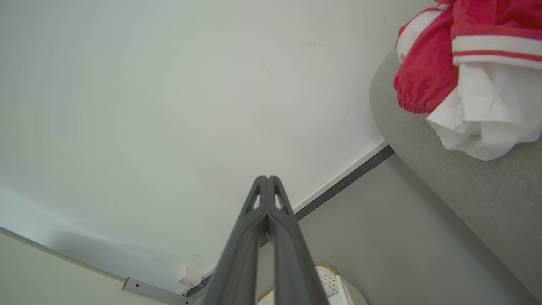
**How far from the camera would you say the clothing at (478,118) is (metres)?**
0.148m

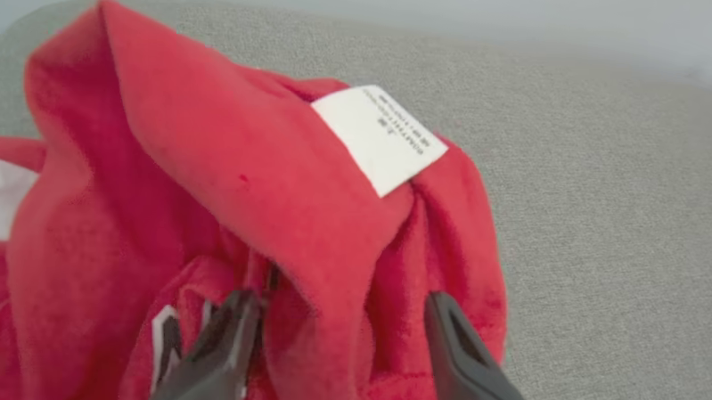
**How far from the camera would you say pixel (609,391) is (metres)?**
0.213m

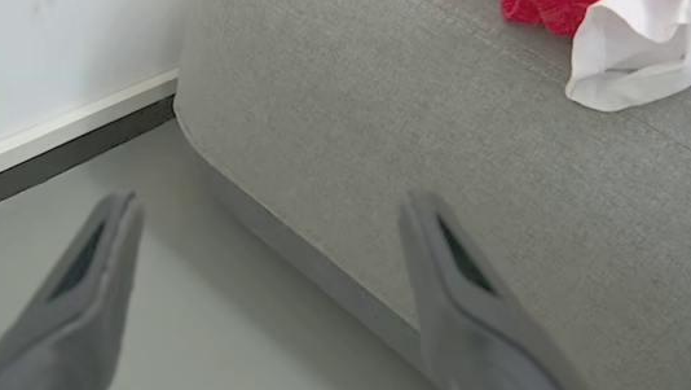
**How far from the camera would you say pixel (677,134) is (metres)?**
0.377m

